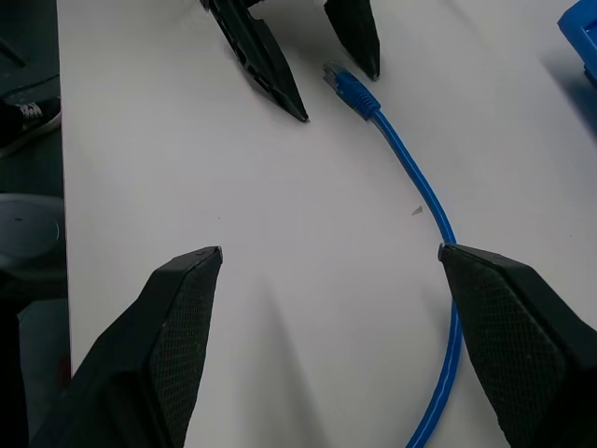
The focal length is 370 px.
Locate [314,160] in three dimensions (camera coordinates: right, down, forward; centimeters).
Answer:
(1.0, -3.6, 19.8)

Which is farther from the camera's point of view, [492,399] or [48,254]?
[48,254]

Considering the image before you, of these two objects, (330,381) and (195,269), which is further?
(330,381)

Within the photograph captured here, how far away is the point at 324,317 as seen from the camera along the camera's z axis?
0.534 ft

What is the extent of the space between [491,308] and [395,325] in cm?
8.6

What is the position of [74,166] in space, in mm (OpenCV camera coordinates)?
(-125, -34, 204)

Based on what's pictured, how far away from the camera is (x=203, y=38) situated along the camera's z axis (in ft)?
0.770

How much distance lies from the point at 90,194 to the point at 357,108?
15.5cm

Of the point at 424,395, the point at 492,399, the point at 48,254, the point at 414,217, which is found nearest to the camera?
the point at 492,399

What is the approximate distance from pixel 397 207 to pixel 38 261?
30.8 centimetres

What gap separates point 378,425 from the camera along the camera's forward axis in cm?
14.4

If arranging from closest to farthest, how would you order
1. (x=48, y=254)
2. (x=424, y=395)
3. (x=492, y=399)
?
(x=492, y=399), (x=424, y=395), (x=48, y=254)

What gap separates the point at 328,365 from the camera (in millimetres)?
155

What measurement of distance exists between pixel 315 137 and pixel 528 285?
150 millimetres

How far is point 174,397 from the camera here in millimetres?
66

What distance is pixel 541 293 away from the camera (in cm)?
6.8

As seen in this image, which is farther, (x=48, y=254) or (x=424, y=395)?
(x=48, y=254)

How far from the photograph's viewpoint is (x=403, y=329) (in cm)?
15.7

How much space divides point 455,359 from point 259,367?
8.0 cm

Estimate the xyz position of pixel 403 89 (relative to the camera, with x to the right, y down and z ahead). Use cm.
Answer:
(6.3, -8.1, 21.4)

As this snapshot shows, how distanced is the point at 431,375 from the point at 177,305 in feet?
0.391

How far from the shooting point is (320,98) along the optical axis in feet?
0.700

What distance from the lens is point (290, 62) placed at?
224mm
